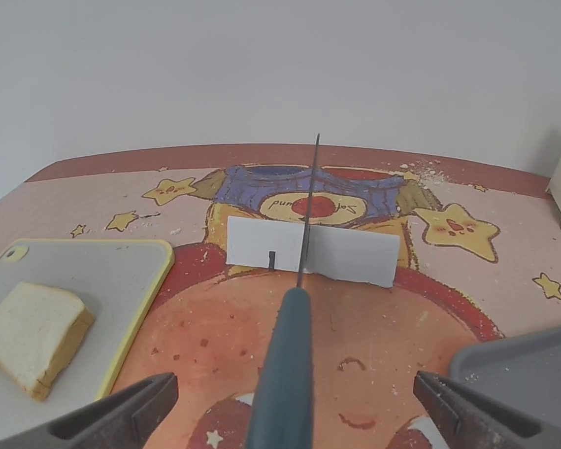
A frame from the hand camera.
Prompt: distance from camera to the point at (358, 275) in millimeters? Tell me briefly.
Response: About 160 millimetres.

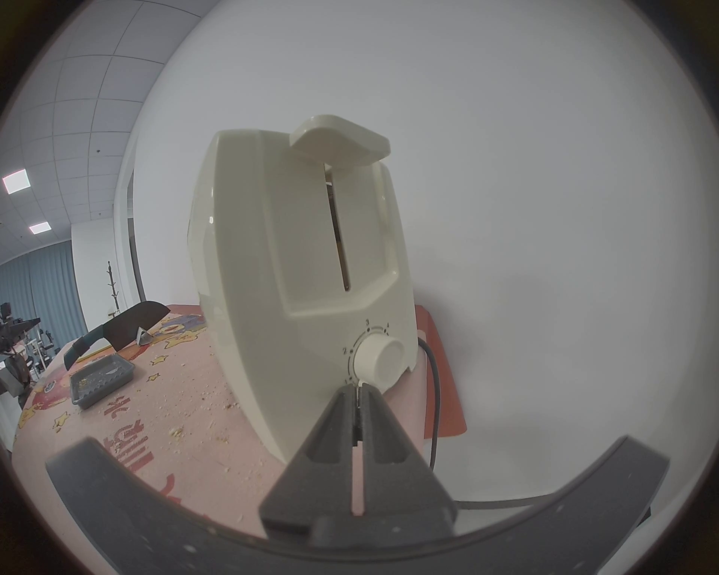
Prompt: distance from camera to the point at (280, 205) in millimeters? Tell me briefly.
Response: About 70 millimetres.

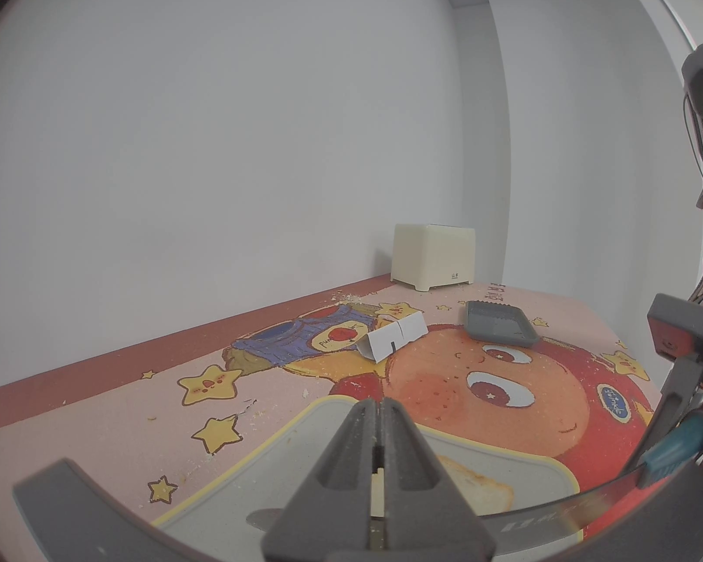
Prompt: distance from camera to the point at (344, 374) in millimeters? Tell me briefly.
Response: About 217 millimetres.

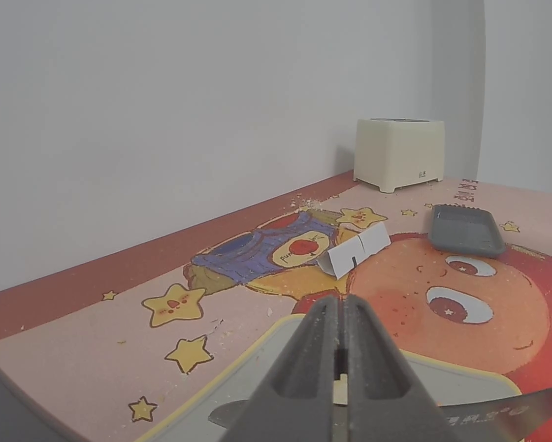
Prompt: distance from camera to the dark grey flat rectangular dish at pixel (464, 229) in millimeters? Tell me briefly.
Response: About 330 millimetres.

